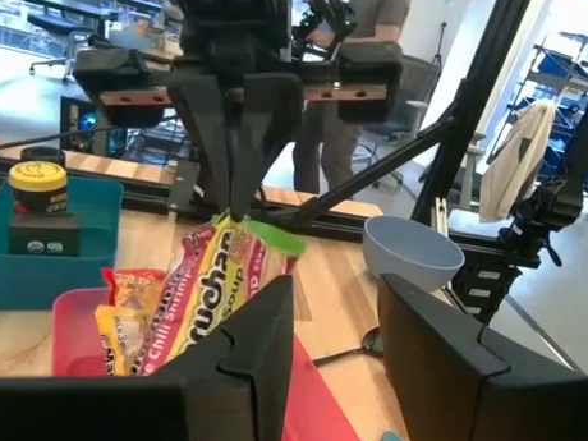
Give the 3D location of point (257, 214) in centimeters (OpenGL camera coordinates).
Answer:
(-5.8, 1.0, -67.3)

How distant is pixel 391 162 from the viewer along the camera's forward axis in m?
0.66

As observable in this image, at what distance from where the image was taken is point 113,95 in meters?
0.25

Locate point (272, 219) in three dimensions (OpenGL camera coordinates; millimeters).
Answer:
(-34, 2, -676)

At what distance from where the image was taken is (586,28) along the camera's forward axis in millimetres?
4273

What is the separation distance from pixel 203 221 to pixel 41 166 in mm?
254

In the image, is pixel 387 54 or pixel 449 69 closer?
pixel 387 54

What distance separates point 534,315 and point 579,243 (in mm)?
1935

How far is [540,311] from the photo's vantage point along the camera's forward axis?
97.74 inches

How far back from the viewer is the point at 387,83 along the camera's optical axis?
23.5cm

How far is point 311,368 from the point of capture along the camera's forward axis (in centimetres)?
32.9

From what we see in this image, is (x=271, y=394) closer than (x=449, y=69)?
Yes

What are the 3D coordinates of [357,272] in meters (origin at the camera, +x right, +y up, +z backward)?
(0.096, -0.079, -0.624)

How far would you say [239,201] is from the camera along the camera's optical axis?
0.713 feet

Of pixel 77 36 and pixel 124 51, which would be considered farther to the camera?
pixel 77 36

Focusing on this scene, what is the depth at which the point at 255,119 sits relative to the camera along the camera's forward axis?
22.6cm

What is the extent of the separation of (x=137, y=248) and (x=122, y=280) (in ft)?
0.69

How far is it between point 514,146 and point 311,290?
2.22 metres

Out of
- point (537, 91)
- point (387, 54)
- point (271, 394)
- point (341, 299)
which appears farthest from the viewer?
point (537, 91)

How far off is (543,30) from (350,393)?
5171 mm

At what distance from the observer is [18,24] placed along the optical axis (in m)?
3.92

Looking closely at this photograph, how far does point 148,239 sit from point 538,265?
2.381 ft

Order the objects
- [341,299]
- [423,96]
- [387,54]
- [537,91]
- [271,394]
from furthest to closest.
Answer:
1. [537,91]
2. [423,96]
3. [341,299]
4. [387,54]
5. [271,394]
